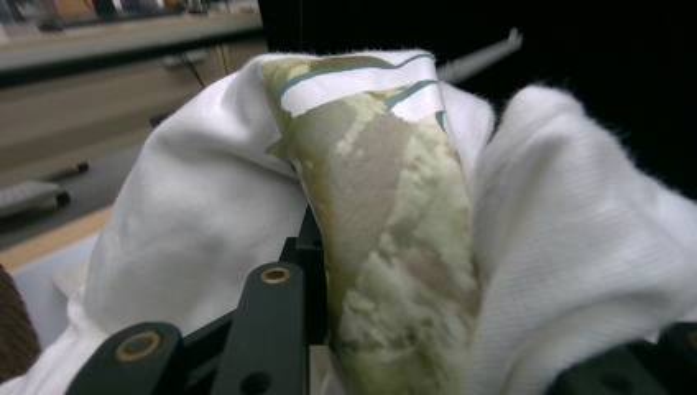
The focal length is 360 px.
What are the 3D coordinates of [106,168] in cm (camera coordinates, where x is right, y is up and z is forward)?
(-124.7, 15.0, 182.0)

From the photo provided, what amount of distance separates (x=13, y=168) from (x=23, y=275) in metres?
1.076

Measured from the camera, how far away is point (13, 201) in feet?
4.721

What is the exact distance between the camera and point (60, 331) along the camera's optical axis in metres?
0.324

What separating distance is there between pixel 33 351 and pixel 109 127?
1.256 meters

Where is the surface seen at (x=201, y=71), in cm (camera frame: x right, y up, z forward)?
(-58.7, 50.2, 141.5)

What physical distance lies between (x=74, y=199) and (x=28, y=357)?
1644 millimetres

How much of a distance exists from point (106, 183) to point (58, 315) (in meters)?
1.626

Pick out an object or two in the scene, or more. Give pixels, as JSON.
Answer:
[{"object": "garment", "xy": [393, 247]}]

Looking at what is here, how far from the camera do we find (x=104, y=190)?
164.6 cm

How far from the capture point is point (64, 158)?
1247 millimetres

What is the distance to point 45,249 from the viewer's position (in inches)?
16.87

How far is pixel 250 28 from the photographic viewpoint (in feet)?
4.693

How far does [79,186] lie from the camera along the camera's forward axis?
1.671 metres

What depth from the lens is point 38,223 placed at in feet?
4.754
